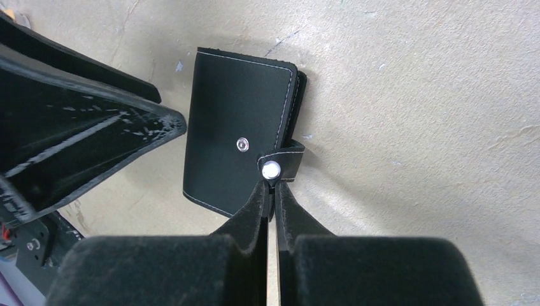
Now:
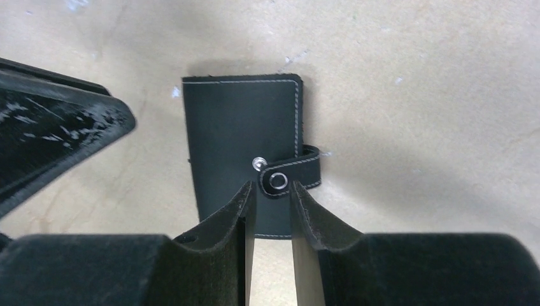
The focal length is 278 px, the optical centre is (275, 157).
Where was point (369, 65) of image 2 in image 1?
[354, 49]
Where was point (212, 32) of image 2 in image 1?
[214, 11]
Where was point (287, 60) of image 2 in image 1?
[277, 40]
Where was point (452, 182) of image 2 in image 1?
[433, 179]
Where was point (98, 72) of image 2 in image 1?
[119, 45]
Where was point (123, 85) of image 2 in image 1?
[136, 56]
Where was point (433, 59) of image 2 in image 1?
[418, 46]
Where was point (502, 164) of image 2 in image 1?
[488, 164]
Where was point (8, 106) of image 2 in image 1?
moved
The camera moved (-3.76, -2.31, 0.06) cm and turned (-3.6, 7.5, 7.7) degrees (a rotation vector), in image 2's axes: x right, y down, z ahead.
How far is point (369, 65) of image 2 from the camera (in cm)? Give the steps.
Match in image 1: (354, 49)
Lens distortion: small
With the camera's turn undone = (354, 49) rotated by (3.6, -7.5, -7.7) degrees = (301, 24)
Shift in x = 301 - 369 = -68 px
Pixels from centre = 301 - 275 = 26 px
Depth = (focal length × move right - pixels from centre × move ahead) / shift = (278 × (-3.76) - 26 × 0.06) / (-68) = (-1045.28 - 1.56) / (-68) = -1046.84 / (-68) = 15.4 cm
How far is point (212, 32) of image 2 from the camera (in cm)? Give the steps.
Match in image 1: (214, 11)
Lens distortion: small
With the camera's turn undone = (214, 11) rotated by (3.6, -7.5, -7.7) degrees = (149, -6)
Shift in x = 149 - 212 = -63 px
Pixels from centre = 149 - 275 = -126 px
Depth = (focal length × move right - pixels from centre × move ahead) / shift = (278 × (-3.76) - (-126) × 0.06) / (-63) = (-1045.28 - (-7.56)) / (-63) = -1037.72 / (-63) = 16.5 cm
